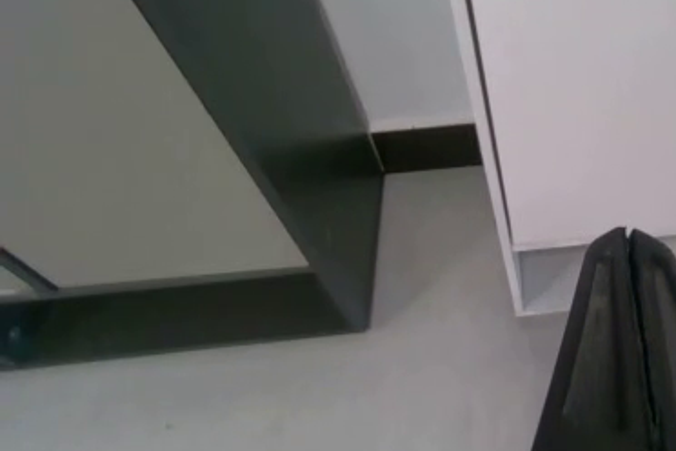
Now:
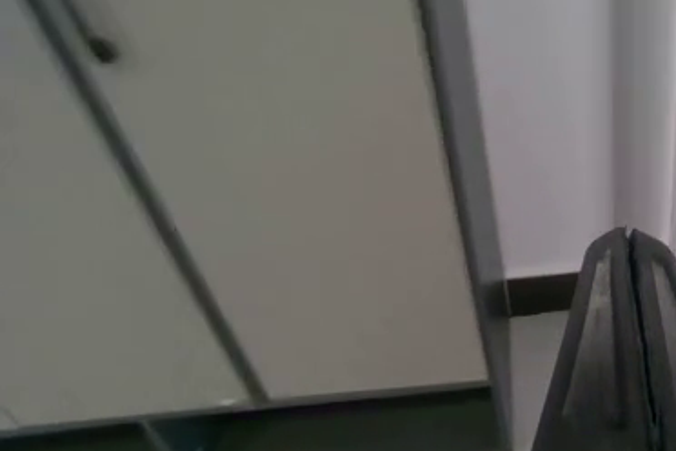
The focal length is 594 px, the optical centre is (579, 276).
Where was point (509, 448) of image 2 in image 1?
[359, 329]
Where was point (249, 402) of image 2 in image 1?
[32, 292]
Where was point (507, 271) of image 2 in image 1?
[372, 124]
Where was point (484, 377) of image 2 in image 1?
[304, 264]
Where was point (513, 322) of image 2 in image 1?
[388, 180]
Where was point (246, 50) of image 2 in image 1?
out of view
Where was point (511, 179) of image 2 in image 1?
[349, 13]
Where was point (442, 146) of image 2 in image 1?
out of view
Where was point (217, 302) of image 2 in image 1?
out of view
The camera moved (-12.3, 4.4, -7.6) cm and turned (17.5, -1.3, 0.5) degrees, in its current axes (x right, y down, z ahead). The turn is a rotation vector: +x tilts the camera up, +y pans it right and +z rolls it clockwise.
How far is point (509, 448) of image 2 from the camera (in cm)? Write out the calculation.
In image 1: (359, 329)
Lens distortion: small
With the camera's turn undone = (359, 329) rotated by (-17.5, 1.3, -0.5) degrees = (359, 524)
Shift in x = 359 - 509 = -150 px
Pixels from centre = 359 - 579 = -220 px
Depth = (focal length * move right - pixels from centre * move ahead) / shift = (594 * (-12.3) - (-220) * (-7.6)) / (-150) = (-7306.2 - 1672) / (-150) = -8978.2 / (-150) = 59.9 cm
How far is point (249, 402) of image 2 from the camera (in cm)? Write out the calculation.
In image 1: (32, 292)
Lens distortion: too large to triangulate
Depth: about 51.3 cm
